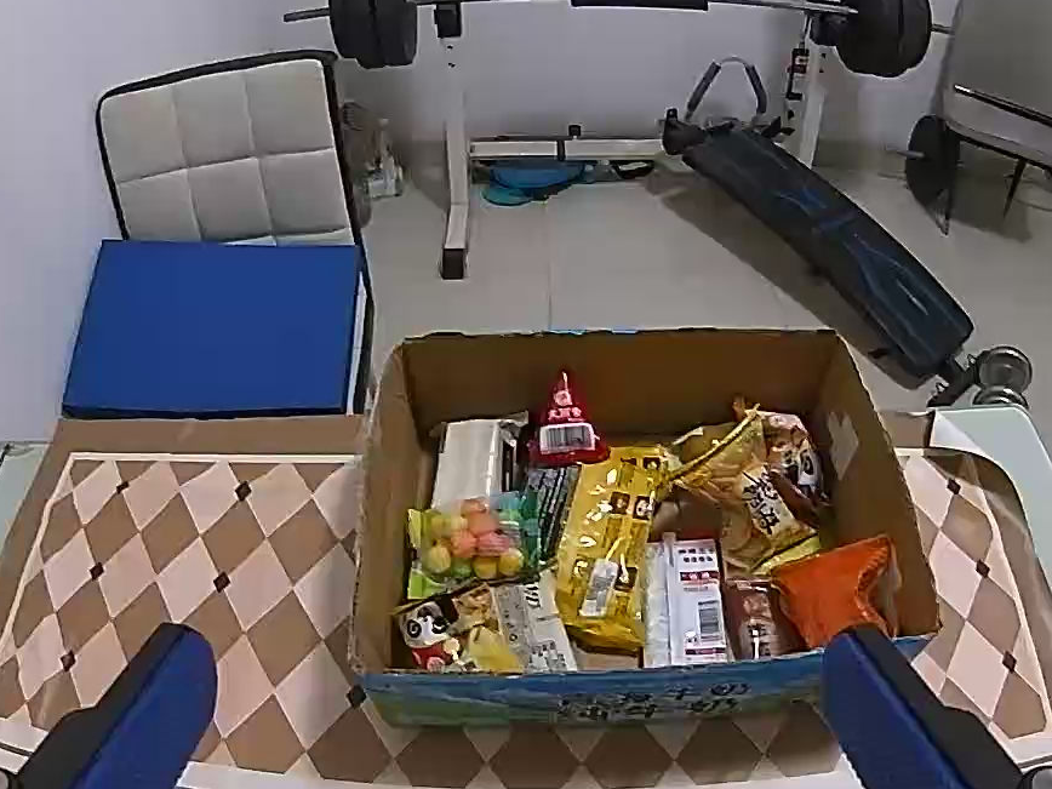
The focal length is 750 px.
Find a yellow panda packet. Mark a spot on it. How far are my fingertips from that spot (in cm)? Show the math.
Where the fingertips would meet: pixel (515, 605), depth: about 13.1 cm
Yellow panda packet: pixel (606, 526), depth: about 49.8 cm
Forward = object depth - fingertip depth = 49.8 - 13.1 = 36.7 cm
Right of the fingertips: about 6.1 cm
Down from the fingertips: about 4.4 cm
Distance = sqrt(forward^2 + right^2 + down^2) = sqrt(36.7^2 + 6.1^2 + 4.4^2) = 37.5 cm
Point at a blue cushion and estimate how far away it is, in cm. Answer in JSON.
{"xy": [189, 329], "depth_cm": 99.4}
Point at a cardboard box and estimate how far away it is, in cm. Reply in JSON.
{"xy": [640, 383], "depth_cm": 55.1}
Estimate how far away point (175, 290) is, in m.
1.016
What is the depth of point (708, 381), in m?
0.550
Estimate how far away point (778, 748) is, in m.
0.425
